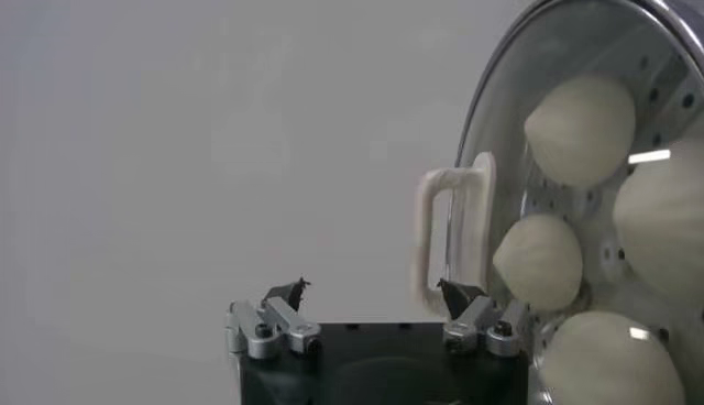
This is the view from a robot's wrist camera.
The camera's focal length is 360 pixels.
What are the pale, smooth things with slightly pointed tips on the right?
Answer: They look like steamed buns.
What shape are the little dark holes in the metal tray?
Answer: The holes are round.
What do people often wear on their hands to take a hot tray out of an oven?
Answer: Oven mitts
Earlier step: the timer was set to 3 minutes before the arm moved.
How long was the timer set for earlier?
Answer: The timer was set for 3 minutes.
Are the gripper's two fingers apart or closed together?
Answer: Apart
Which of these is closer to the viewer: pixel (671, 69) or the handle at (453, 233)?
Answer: Pixel (671, 69).
